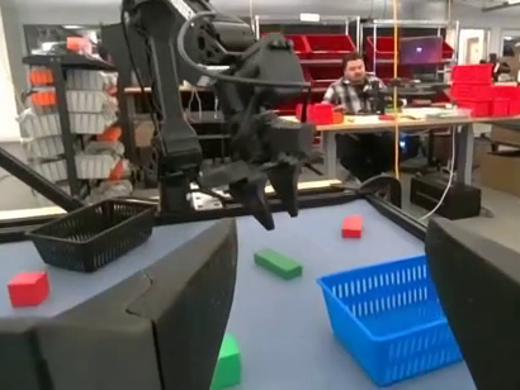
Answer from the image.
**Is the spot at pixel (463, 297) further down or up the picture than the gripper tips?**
Down.

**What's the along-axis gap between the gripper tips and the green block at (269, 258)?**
~14.4 in.

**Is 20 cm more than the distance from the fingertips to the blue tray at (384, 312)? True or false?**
False.

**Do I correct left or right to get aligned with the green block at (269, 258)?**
Left.

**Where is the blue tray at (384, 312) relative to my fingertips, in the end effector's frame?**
3.4 in to the right, then 9.5 in down, then 10.0 in forward.

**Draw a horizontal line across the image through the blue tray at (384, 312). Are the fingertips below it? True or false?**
False.

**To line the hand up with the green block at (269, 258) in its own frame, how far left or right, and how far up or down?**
1.7 in to the left, then 9.9 in down.

